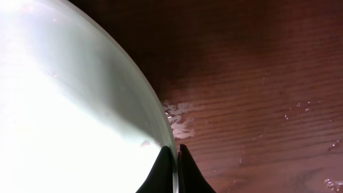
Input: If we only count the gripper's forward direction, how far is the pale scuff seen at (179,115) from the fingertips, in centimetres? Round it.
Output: around 4cm
